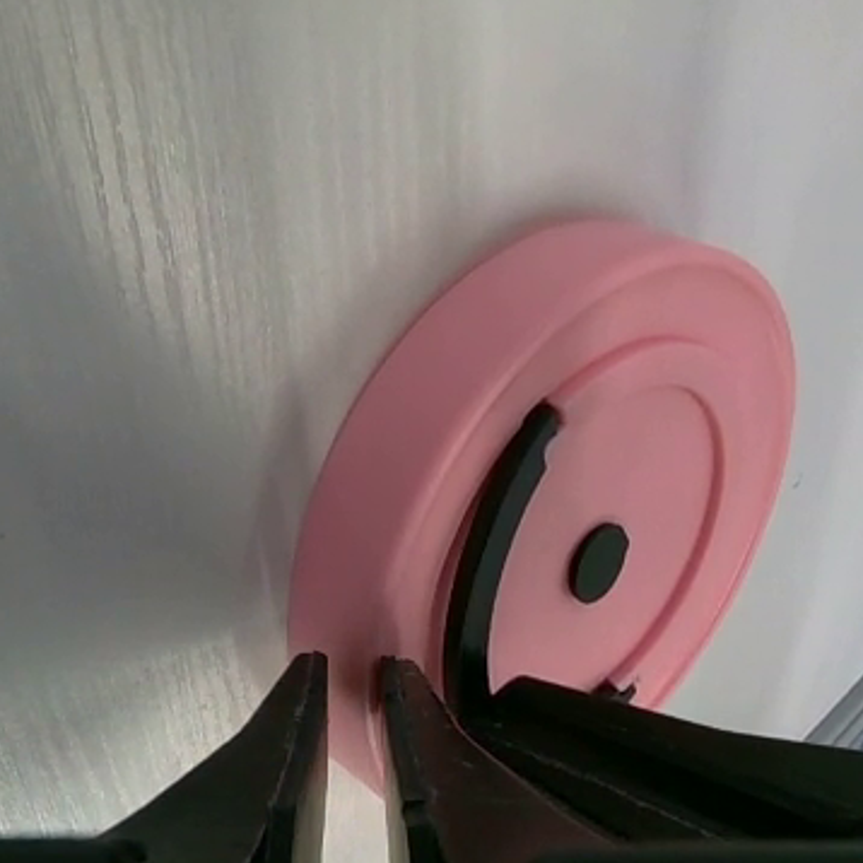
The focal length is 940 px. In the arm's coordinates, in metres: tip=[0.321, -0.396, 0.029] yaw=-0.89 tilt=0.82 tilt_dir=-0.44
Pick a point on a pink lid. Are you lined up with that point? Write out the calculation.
Pink lid: pixel (647, 333)
Spot straight below the gripper: (358, 680)
Gap right in the picture ≈ 0.057 m
Gap up in the picture ≈ 0.047 m
Picture right, in the arm's axes = (cos(yaw), sin(yaw)) = (cos(-0.89), sin(-0.89)) = (0.629, -0.777)
Picture up, in the arm's axes = (-sin(yaw), cos(yaw)) = (0.777, 0.629)
Move = gap right × picture right + gap up × picture up = 0.057 × (0.629, -0.777) + 0.047 × (0.777, 0.629) = (0.072, -0.015) m
Target = tip + move = (0.321, -0.396) + (0.072, -0.015) = (0.393, -0.411) m
Length of the move = √(0.072² + (-0.015)²) = 0.074 m
Lined up (within 0.02 m)? 0.074 ≥ 0.02, so no
